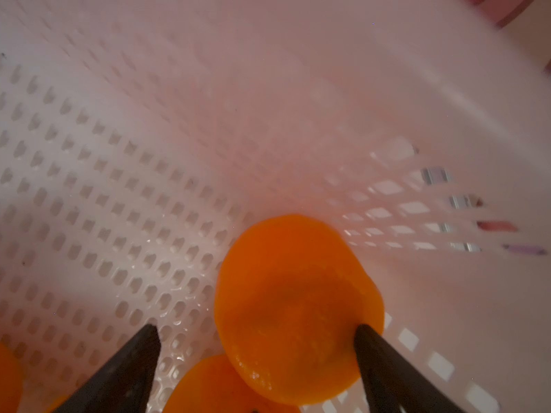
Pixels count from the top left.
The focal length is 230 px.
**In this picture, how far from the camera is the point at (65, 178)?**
11.7 centimetres

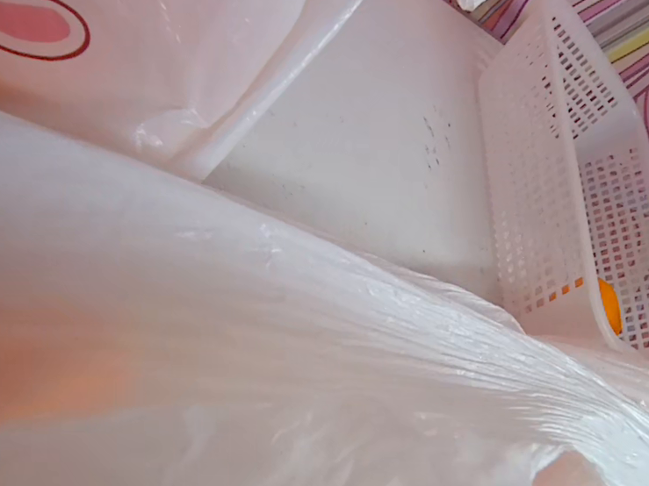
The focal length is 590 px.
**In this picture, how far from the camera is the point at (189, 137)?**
26.7 centimetres

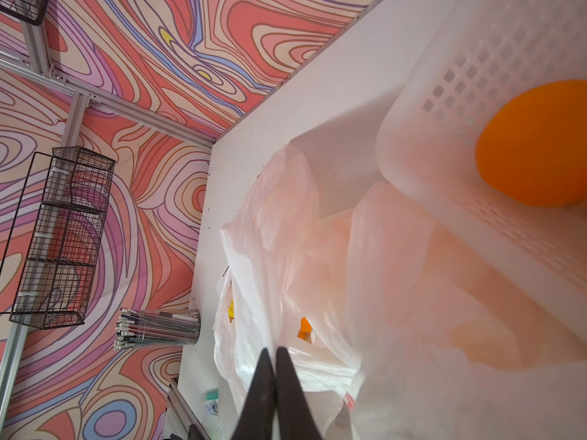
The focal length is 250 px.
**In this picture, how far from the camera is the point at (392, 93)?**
33.4 centimetres

